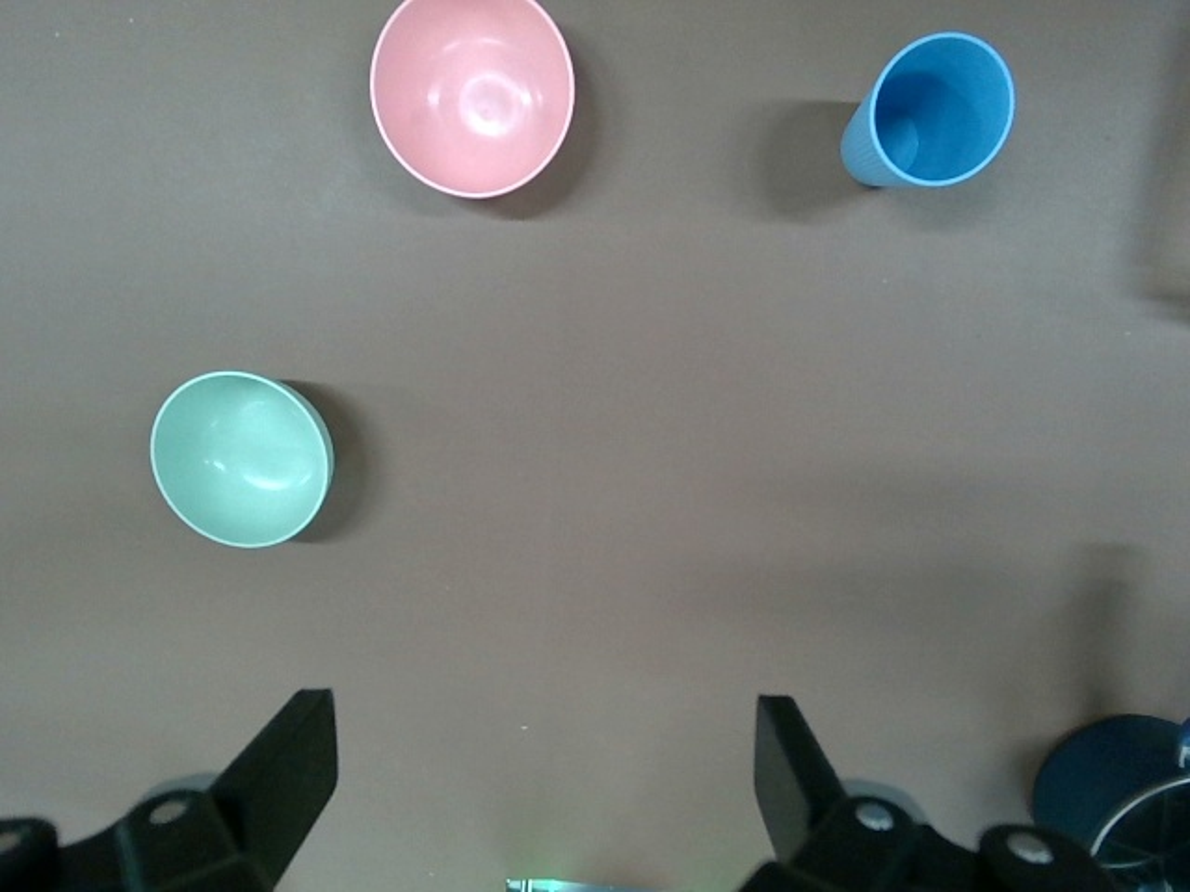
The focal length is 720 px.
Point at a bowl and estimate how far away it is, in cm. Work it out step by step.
Position in the image: (473, 75)
Opposite edges: (372, 99), (573, 99)
Apparent size = 573 − 372 = 201 px
Actual size ≈ 13.4 cm
Distance from the camera = focal length × actual size / apparent size = 720 × 13.4 / 201 = 48.0 cm
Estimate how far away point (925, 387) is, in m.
0.55
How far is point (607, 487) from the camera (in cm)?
57.9
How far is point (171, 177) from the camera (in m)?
0.54
